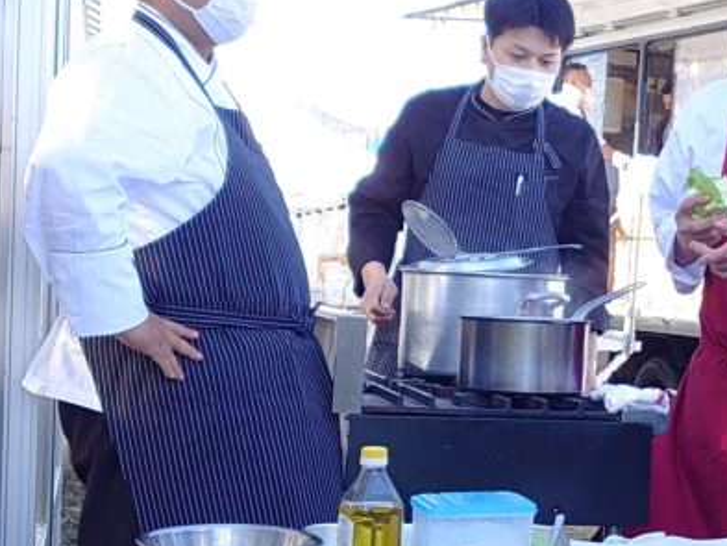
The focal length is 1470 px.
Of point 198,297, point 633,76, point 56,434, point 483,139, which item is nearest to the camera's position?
point 198,297

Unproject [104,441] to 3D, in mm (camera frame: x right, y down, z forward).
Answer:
(-551, 361, 3186)

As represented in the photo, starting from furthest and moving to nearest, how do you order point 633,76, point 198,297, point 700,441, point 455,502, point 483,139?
point 633,76
point 483,139
point 700,441
point 198,297
point 455,502

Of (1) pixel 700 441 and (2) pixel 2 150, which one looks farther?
(2) pixel 2 150

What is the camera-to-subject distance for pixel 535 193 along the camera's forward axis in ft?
13.4

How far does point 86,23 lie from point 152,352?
797 centimetres

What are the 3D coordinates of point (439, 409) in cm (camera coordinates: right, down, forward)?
(16, 29, 307)

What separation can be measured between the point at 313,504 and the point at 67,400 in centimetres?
61

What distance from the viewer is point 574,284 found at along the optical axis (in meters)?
4.10

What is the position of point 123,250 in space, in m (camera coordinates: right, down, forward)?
(-0.44, -0.04, 2.76)

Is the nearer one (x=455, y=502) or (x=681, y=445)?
(x=455, y=502)

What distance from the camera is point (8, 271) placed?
4.37 metres

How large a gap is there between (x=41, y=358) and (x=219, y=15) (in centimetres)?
87

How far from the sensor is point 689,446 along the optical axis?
3.48m

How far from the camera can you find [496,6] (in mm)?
4069

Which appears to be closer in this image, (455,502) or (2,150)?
(455,502)

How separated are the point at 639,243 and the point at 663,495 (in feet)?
21.8

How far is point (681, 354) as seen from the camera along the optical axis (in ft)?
31.7

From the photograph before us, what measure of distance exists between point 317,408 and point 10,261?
1722 mm

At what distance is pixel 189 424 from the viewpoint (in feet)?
9.34

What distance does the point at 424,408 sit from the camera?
309 centimetres

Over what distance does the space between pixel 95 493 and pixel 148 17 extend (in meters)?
1.01

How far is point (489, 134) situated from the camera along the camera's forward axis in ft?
13.5
